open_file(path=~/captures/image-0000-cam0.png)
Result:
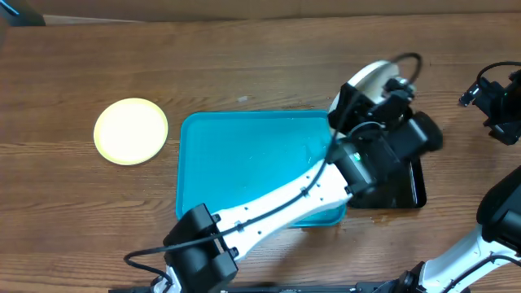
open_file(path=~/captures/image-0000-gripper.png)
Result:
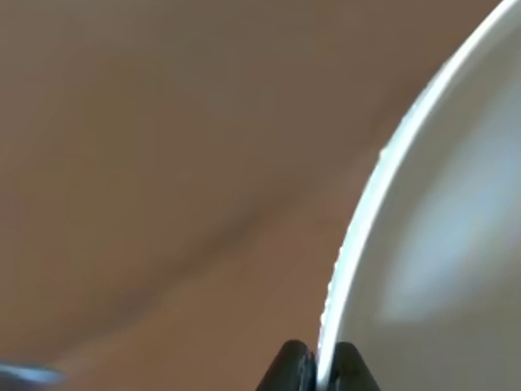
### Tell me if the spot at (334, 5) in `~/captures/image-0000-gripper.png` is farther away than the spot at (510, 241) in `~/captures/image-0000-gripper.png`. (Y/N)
Y

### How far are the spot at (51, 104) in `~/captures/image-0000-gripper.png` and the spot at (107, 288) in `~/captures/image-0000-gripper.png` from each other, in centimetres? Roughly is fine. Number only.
31

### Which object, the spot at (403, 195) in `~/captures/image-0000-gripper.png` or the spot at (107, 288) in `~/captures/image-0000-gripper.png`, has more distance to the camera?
spot at (107, 288) in `~/captures/image-0000-gripper.png`

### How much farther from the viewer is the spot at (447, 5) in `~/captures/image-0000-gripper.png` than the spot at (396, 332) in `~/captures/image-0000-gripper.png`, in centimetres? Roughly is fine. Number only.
38

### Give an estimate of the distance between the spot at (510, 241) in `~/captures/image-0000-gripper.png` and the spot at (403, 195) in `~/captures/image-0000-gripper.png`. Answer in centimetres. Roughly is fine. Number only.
2

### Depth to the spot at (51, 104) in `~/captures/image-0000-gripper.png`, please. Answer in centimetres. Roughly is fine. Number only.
52

